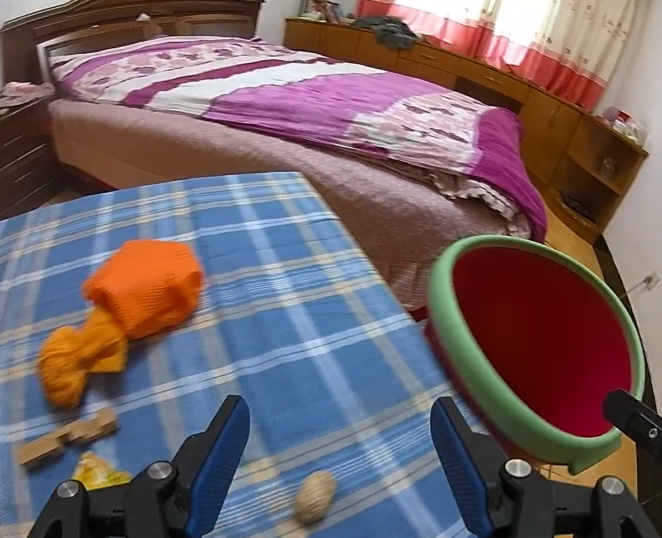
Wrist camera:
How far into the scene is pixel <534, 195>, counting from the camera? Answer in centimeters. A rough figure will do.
64 cm
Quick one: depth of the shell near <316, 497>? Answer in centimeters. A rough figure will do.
14 cm
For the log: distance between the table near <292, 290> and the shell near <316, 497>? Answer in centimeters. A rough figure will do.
16 cm
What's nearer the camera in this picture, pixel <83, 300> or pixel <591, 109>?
Pixel <83, 300>
